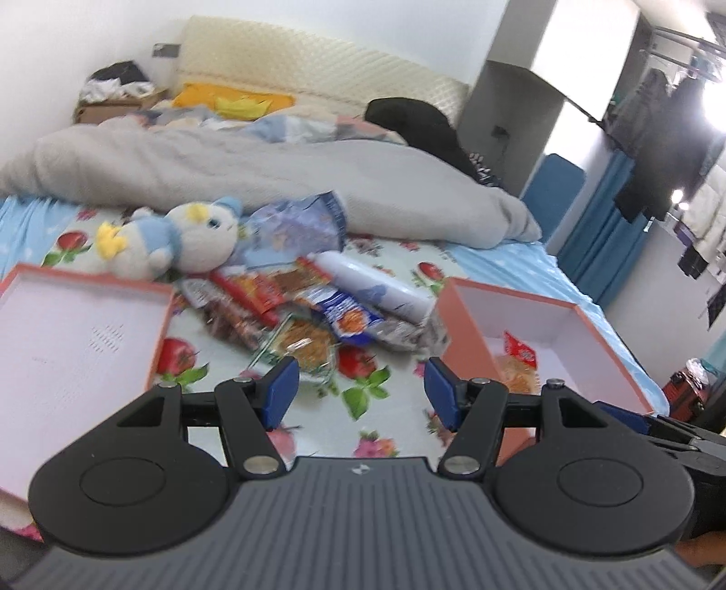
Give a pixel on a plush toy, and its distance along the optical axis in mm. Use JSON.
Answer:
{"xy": [181, 240], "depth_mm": 464}

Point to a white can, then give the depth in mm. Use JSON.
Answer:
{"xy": [372, 286], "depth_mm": 587}

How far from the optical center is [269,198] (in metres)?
0.67

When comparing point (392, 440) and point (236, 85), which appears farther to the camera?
point (236, 85)

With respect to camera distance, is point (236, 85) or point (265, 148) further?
point (236, 85)

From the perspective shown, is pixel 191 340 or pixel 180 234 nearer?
pixel 191 340

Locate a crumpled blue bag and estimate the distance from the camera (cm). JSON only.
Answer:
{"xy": [295, 226], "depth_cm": 60.5}

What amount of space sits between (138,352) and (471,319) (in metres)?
0.46

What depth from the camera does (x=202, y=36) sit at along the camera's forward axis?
1381mm

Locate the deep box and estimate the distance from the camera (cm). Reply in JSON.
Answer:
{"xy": [458, 317], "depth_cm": 49.3}

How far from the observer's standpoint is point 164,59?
1448mm

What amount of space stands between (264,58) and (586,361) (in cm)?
201.7

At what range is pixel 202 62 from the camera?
1467mm

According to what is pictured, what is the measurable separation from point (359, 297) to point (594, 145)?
231.5cm

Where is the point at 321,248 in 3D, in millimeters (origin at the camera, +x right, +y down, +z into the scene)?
(-75, -67, 620)

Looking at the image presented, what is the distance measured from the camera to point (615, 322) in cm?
205.9

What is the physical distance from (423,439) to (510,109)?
2.38 metres

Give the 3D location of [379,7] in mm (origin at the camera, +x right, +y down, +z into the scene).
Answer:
(104, -1687, 1555)

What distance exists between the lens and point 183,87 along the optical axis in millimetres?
1496

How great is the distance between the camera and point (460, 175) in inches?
45.43

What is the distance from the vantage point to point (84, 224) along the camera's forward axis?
1.671 feet

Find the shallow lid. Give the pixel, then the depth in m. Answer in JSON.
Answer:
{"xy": [149, 326], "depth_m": 0.404}

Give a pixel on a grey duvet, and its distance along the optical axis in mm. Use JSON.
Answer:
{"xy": [227, 168], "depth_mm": 715}
